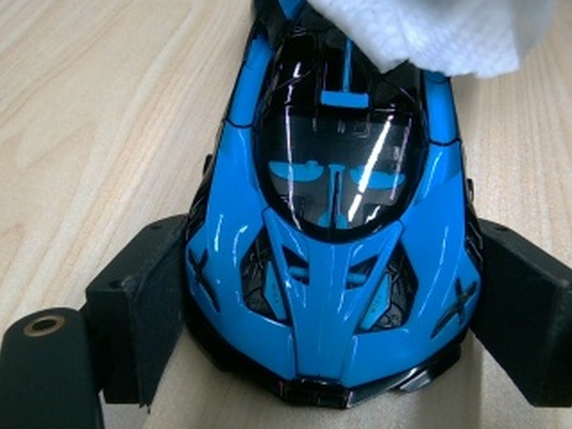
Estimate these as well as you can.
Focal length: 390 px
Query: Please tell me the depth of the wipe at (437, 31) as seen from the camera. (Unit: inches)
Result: 4.1 in
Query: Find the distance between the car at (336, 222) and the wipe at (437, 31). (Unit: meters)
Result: 0.064 m
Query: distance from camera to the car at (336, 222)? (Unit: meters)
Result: 0.080 m
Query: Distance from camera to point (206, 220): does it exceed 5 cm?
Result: Yep
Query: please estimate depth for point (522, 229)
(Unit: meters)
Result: 0.114 m
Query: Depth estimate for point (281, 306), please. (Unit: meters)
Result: 0.075 m
